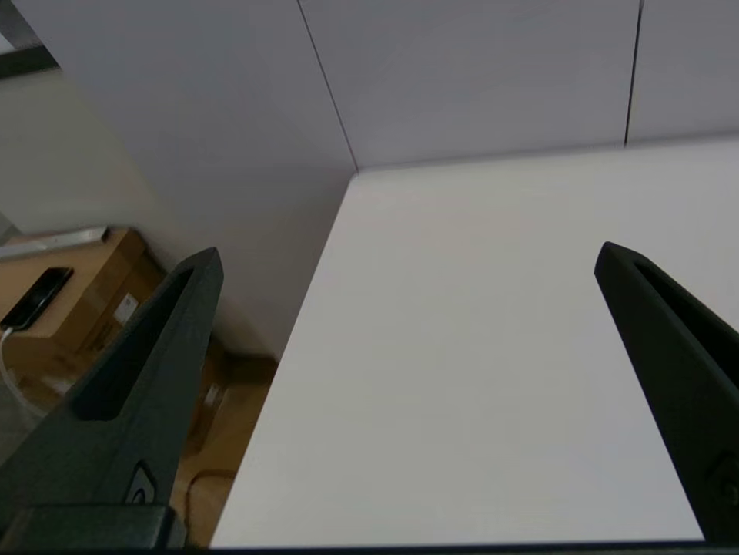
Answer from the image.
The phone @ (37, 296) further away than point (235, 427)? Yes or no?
No.
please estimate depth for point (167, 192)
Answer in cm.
Around 96.7 cm.
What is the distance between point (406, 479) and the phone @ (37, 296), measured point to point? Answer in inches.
Around 38.6 in.
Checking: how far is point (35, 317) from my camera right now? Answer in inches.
Around 40.7 in.
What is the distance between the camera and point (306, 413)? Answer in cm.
Around 53.3 cm.
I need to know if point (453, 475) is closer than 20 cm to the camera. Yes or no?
No.
